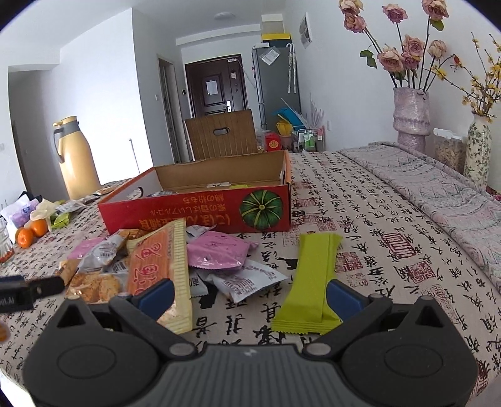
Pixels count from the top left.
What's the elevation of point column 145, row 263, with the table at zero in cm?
3.3 cm
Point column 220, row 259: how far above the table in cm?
3.0 cm
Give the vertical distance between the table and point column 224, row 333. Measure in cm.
0.0 cm
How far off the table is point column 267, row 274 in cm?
1.7 cm
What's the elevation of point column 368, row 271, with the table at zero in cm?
0.0 cm
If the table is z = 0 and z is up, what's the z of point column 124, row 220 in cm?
3.6 cm
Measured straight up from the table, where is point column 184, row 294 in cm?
2.9 cm
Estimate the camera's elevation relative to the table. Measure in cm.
16.7 cm
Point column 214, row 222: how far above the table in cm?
2.1 cm
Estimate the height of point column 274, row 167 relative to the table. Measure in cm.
3.3 cm
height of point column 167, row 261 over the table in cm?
3.4 cm
